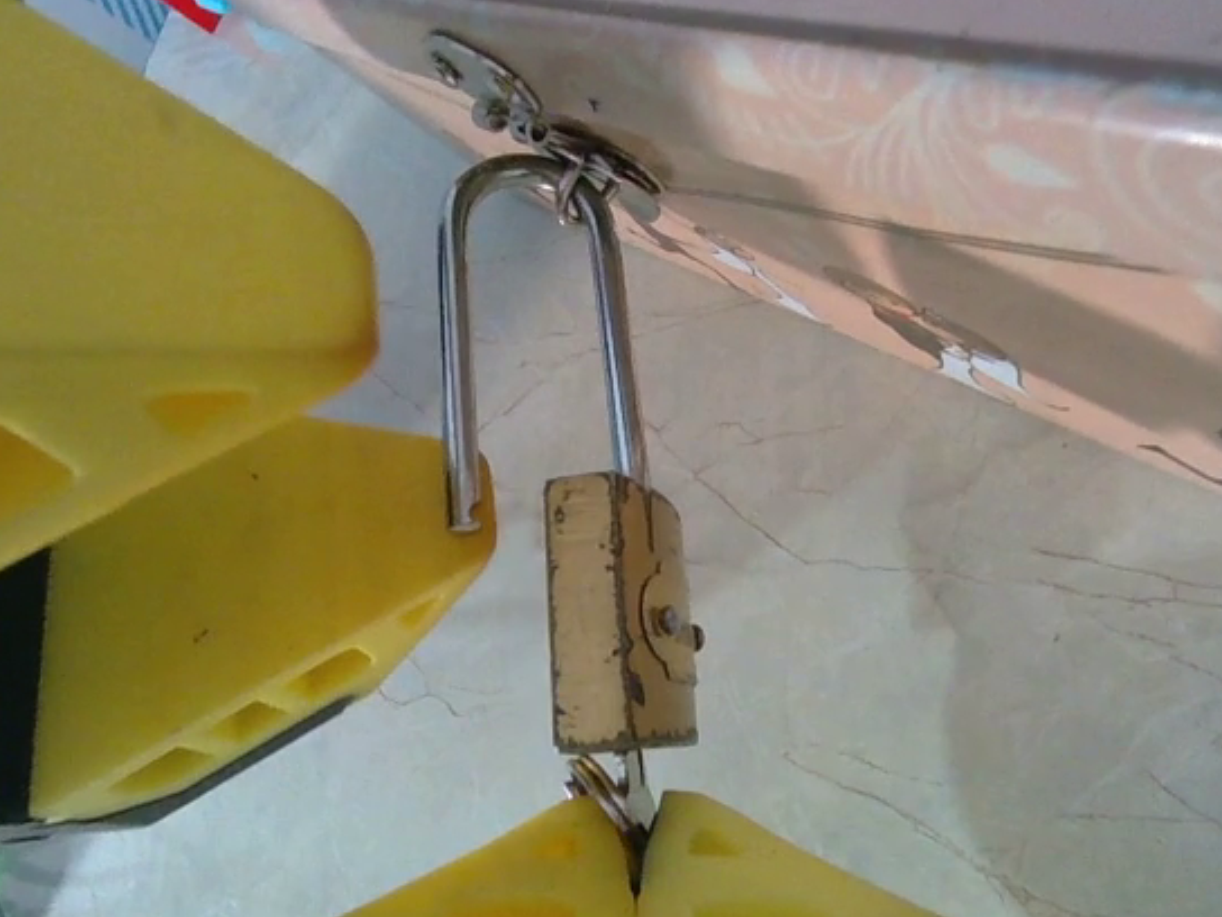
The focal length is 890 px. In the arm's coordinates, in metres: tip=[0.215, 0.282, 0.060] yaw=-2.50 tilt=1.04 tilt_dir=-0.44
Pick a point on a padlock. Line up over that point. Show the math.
Padlock: pixel (618, 596)
Going straight down, the gripper lands at: (849, 858)
Offset right in the picture: about 0.011 m (as if seen from straight overhead; perspective puts the point's pixel left of the landing spot)
Offset up in the picture: about 0.022 m
Picture right, in the arm's axes = (cos(yaw), sin(yaw)) = (cos(-2.50), sin(-2.50)) = (-0.801, -0.598)
Picture up, in the arm's axes = (-sin(yaw), cos(yaw)) = (0.598, -0.801)
Move = offset right * picture right + offset up * picture up = 0.011 * (-0.801, -0.598) + 0.022 * (0.598, -0.801) = (0.004, -0.024) m
New position = tip + move = (0.215, 0.282) + (0.004, -0.024) = (0.219, 0.258) m
Length of the move = sqrt(0.004^2 + (-0.024)^2) = 0.024 m
Already lined up (within 0.02 m)? 0.024 >= 0.02, so no
